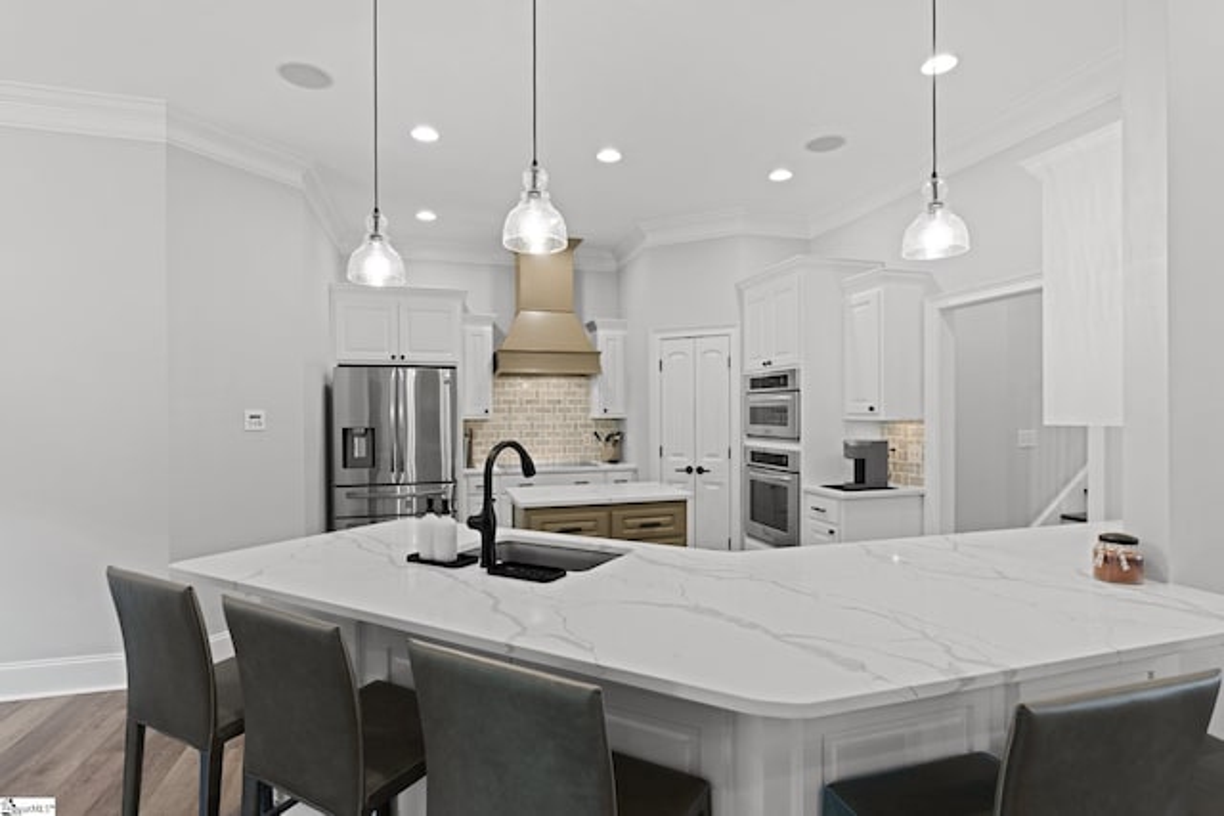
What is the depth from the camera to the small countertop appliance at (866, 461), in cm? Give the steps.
Edge pixels: (866, 439), (866, 489)
True span parallel to the image plane: about 32.8 cm
Span in the image = 489 - 439 = 50 px
Focal length: about 650 px
Depth = focal length * true span / span in the image = 650 * 32.8 / 50 = 426.4 cm
